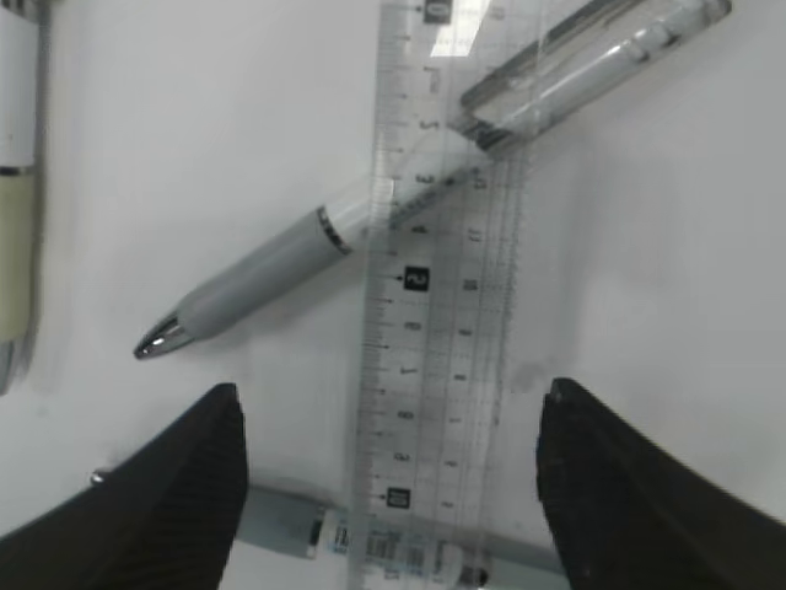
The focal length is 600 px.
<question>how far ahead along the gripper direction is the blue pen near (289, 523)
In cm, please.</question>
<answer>0.5 cm.</answer>
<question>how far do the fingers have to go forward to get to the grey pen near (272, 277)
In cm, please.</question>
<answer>1.5 cm in the pointing direction.</answer>
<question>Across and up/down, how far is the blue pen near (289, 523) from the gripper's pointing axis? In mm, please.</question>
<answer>Move the gripper 23 mm left and 39 mm down.</answer>
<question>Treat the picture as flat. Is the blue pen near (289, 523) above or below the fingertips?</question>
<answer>In the picture, the blue pen near (289, 523) is below the fingertips.</answer>
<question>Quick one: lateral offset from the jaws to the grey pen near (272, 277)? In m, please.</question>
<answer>My estimate is 0.024 m left.</answer>
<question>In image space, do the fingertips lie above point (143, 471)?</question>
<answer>Yes.</answer>
